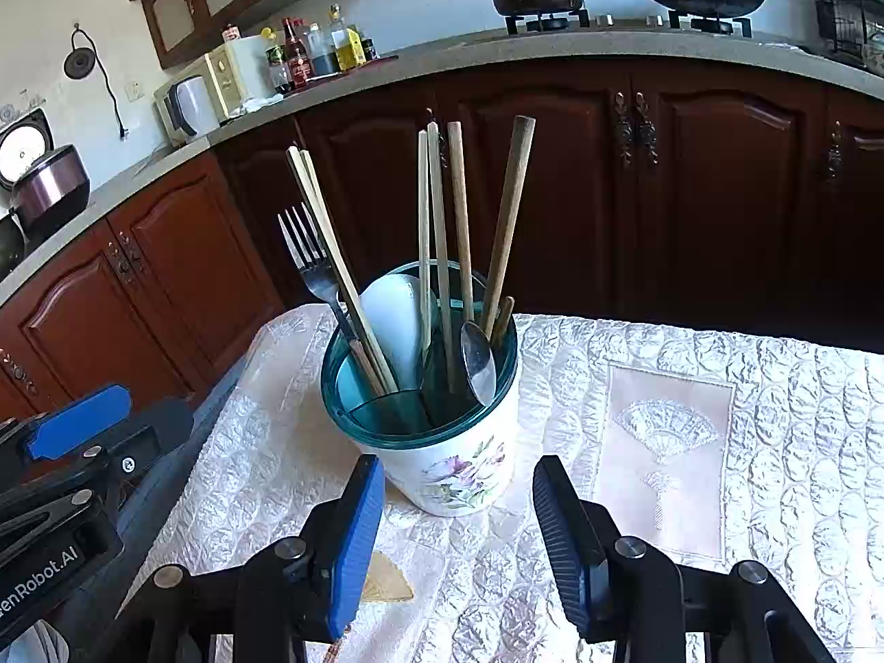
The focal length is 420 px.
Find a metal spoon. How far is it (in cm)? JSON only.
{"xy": [478, 357], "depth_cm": 19.9}
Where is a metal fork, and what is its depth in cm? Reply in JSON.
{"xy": [304, 251], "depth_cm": 24.4}
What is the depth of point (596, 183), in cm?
77.4
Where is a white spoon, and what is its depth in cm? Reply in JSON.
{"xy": [396, 312], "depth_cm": 27.6}
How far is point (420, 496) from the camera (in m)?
0.27
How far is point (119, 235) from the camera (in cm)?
85.2
